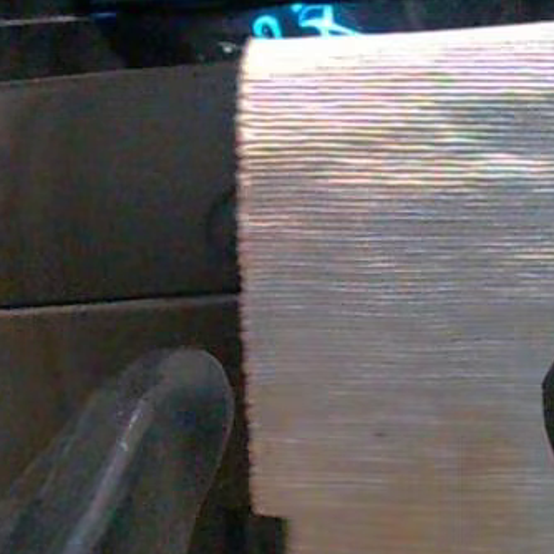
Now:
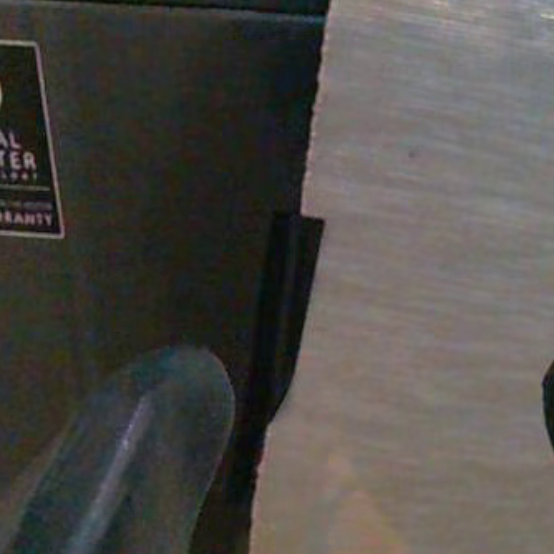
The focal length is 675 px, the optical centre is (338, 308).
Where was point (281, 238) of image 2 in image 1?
[238, 539]
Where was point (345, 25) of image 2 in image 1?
[268, 306]
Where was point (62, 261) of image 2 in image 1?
out of view
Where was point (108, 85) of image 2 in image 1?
[4, 396]
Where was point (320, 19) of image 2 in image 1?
[239, 298]
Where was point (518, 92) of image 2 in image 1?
[504, 347]
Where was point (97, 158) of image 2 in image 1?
[6, 473]
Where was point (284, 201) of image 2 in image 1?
[234, 499]
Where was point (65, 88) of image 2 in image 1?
out of view
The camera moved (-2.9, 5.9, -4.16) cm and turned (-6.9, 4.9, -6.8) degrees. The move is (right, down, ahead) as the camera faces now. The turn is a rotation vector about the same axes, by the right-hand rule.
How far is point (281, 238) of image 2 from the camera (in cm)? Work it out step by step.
In image 1: (238, 539)
Lens distortion: small
Corrected for the turn = (238, 539) rotated by (6.9, -4.9, 6.8) degrees = (161, 438)
Shift in y = 438 - 238 = 200 px
Pixels from centre = 438 - 308 = 130 px
Depth = (focal length × move down - pixels from centre × move ahead) / shift = (675 × 5.9 - 130 × (-4.16)) / 200 = (3982.5 - (-540.8)) / 200 = 4523.3 / 200 = 22.6 cm
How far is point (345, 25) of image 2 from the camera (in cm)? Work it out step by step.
In image 1: (268, 306)
Lens distortion: small
Corrected for the turn = (268, 306) rotated by (6.9, -4.9, 6.8) degrees = (214, 212)
Shift in y = 212 - 25 = 187 px
Pixels from centre = 212 - 308 = -96 px
Depth = (focal length × move down - pixels from centre × move ahead) / shift = (675 × 5.9 - (-96) × (-4.16)) / 187 = (3982.5 - 399.36) / 187 = 3583.14 / 187 = 19.2 cm
